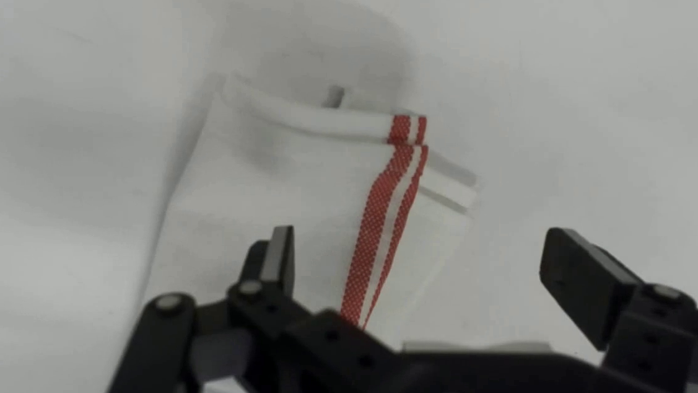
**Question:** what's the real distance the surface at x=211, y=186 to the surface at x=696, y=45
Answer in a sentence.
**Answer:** distance from the surface at x=211, y=186 to the surface at x=696, y=45 is roughly 29.8 cm

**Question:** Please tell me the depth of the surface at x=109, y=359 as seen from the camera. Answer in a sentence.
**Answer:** From the viewpoint of this photo, the surface at x=109, y=359 is 22.8 cm away.

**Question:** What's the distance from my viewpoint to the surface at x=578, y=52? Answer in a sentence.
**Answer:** The camera is separated from the surface at x=578, y=52 by 25.1 cm.

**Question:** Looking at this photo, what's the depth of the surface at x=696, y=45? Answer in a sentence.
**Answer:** From the lens, the surface at x=696, y=45 is about 28.5 cm away.

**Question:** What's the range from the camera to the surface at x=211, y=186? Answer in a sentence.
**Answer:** From the lens, the surface at x=211, y=186 is about 20.6 cm away.

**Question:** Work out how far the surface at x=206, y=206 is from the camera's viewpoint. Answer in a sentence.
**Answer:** The surface at x=206, y=206 lies at roughly 21.0 cm from the camera.

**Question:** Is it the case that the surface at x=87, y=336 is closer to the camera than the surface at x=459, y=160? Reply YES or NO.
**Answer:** YES

